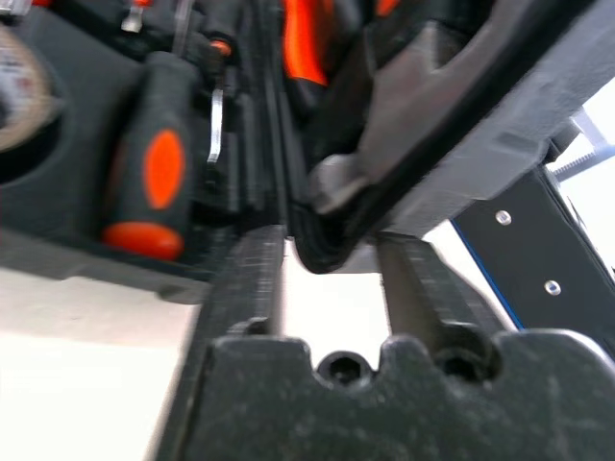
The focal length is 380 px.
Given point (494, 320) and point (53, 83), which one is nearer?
point (494, 320)

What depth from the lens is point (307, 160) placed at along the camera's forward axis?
0.139 m

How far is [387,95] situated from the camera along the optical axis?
104 mm

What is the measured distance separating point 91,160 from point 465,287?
0.397 feet

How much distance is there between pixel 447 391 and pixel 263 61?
0.166 metres

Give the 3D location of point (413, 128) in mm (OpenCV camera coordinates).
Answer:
(27, -25, 93)

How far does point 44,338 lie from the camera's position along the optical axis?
0.106 meters

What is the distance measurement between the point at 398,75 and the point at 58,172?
105 millimetres

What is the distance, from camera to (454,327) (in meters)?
0.065

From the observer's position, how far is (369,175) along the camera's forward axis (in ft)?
0.347

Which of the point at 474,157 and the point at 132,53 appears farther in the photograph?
the point at 132,53

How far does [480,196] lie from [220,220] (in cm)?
8.8

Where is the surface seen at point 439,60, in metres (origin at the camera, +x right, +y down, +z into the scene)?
(0.034, -0.042, 0.093)

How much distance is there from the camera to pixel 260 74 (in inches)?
6.76

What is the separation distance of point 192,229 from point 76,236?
3.7cm

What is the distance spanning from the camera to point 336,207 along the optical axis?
117mm

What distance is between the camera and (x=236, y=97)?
17.0 cm

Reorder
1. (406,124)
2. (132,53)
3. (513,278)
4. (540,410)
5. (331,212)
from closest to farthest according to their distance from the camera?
1. (540,410)
2. (406,124)
3. (331,212)
4. (132,53)
5. (513,278)

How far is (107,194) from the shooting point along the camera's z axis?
12.4 cm

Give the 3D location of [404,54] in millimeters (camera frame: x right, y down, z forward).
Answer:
(29, -49, 105)

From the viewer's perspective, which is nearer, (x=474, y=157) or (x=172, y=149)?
(x=474, y=157)

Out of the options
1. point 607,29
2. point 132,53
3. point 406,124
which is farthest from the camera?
point 132,53
